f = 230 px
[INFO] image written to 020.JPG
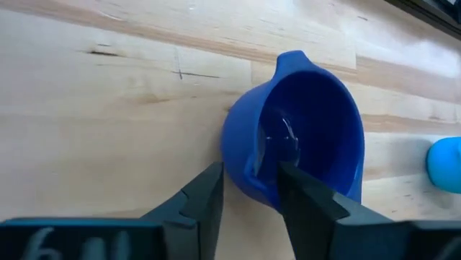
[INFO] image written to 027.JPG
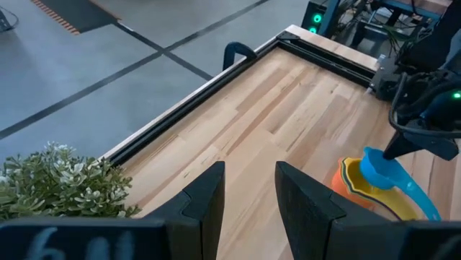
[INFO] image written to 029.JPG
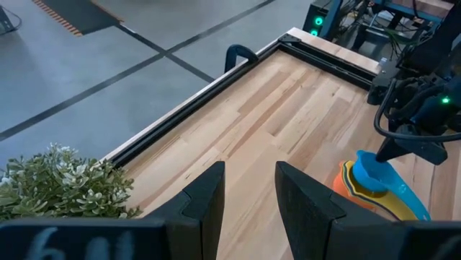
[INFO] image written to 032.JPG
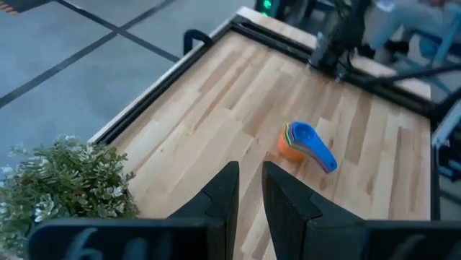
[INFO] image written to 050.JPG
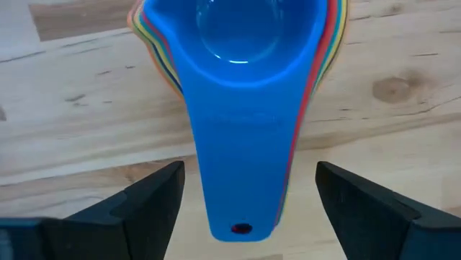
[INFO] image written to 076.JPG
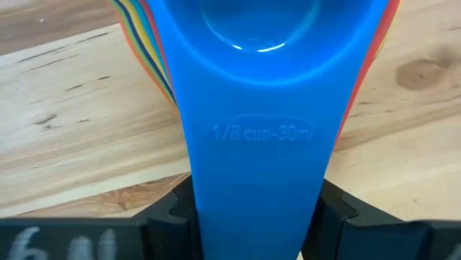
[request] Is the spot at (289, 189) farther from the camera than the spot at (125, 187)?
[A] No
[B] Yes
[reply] [A]
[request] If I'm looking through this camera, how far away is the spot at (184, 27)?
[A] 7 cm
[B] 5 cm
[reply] [B]
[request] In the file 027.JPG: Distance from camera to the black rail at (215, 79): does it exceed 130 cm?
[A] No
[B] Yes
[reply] [A]
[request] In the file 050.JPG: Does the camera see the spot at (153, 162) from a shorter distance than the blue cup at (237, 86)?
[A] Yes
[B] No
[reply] [B]
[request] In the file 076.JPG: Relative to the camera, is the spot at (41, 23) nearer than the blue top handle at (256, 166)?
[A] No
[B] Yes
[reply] [A]
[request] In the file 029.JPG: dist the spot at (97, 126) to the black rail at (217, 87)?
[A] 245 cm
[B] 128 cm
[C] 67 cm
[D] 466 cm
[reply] [B]
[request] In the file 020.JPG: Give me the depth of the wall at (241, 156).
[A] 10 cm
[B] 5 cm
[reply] [A]
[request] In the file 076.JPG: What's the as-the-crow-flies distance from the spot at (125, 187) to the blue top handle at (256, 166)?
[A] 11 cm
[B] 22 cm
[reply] [A]
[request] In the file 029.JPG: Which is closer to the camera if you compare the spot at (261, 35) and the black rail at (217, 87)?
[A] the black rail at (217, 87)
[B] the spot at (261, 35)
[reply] [A]
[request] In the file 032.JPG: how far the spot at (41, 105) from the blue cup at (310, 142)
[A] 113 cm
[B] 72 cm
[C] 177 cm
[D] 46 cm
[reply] [C]
